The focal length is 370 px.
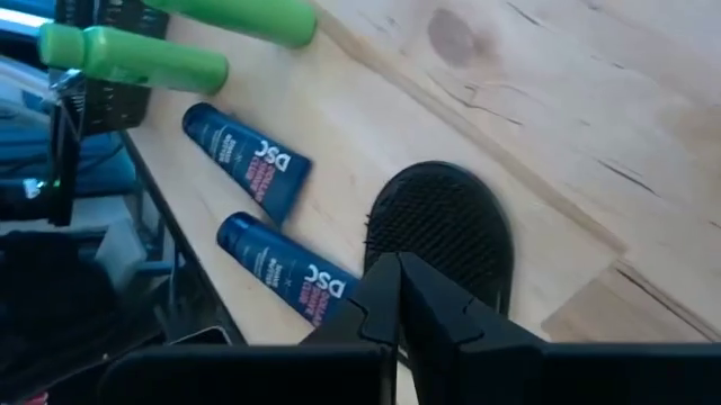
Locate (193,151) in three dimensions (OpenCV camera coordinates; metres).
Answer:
(-0.145, -0.042, 0.301)

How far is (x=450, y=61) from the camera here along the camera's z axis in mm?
153

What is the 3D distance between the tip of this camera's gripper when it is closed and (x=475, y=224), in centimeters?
5.3

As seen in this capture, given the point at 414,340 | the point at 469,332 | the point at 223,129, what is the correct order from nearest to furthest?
the point at 469,332 → the point at 414,340 → the point at 223,129

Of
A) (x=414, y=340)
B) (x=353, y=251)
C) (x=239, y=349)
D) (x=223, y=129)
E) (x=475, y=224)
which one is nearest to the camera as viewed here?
(x=239, y=349)

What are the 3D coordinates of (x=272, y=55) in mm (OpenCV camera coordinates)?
(-59, -91, 226)

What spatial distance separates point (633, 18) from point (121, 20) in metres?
0.34

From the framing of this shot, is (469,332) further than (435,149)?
No

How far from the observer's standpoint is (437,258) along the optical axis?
0.16m

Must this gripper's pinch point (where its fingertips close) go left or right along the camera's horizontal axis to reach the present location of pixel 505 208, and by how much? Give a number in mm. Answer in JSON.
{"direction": "right", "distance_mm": 44}

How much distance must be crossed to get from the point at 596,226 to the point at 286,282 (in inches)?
6.13

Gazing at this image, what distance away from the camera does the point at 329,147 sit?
0.662ft

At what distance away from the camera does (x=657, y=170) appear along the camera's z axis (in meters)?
0.11

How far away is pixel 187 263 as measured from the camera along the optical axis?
1.054 ft

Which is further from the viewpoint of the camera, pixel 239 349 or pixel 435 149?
pixel 435 149

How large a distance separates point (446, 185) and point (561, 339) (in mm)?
73

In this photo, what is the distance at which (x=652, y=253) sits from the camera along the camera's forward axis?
115 millimetres

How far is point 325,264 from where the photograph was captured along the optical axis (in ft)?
0.66

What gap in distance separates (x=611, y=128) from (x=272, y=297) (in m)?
0.21

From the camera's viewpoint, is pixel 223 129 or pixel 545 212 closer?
pixel 545 212

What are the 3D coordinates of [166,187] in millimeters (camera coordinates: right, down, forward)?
(-189, -14, 341)

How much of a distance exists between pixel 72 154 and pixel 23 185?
0.306 feet

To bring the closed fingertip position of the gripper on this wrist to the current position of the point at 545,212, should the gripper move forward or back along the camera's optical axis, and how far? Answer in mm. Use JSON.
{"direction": "forward", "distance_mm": 25}

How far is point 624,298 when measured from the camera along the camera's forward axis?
0.395ft

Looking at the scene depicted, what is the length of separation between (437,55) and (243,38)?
0.15 metres

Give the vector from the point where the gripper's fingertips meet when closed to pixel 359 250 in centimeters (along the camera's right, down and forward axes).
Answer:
(-1.5, 0.7, 8.4)

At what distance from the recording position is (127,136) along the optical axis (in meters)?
0.39
